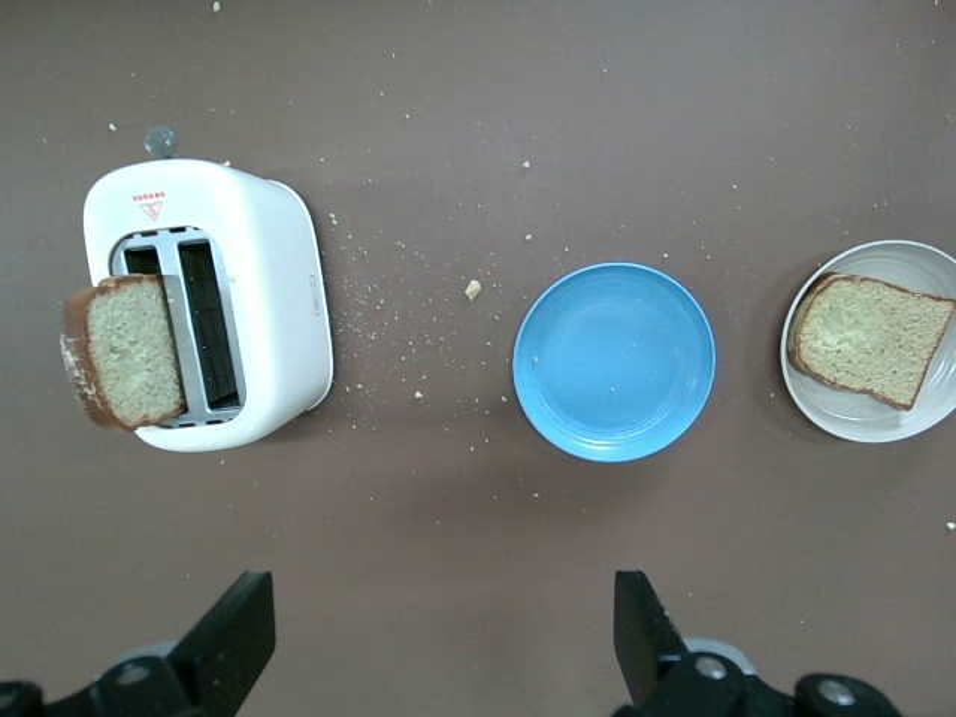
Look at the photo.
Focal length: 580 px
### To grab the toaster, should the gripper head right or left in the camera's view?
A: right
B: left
B

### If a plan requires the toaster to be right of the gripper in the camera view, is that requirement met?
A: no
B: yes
A

